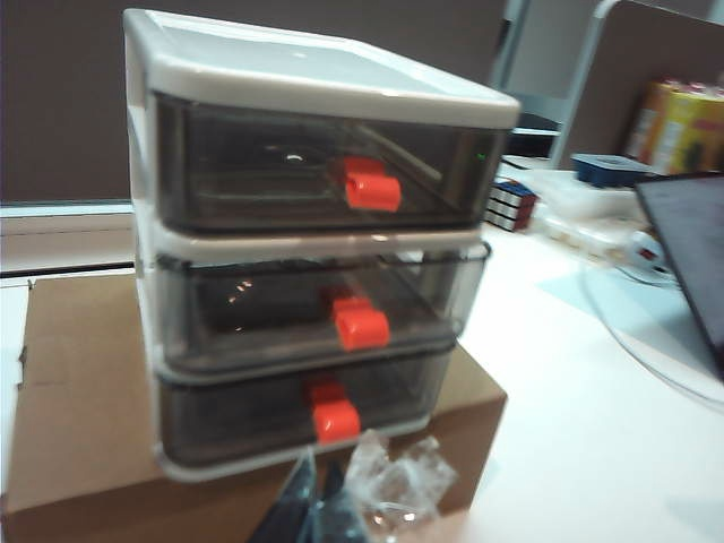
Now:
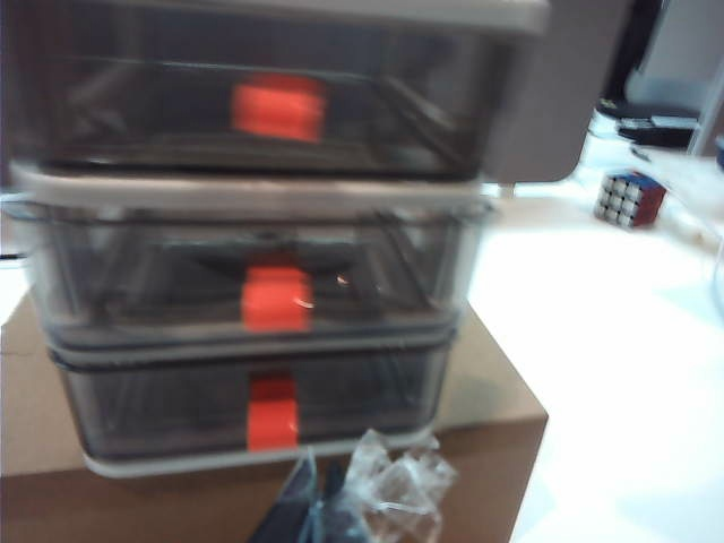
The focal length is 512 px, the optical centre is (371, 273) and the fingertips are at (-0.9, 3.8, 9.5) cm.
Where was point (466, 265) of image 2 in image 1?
[472, 290]
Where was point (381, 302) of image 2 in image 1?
[408, 320]
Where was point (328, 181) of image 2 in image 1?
[384, 233]
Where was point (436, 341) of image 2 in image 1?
[444, 347]
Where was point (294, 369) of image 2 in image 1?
[338, 376]
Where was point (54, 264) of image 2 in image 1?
[180, 305]
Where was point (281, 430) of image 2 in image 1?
[342, 424]
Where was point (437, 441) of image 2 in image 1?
[432, 425]
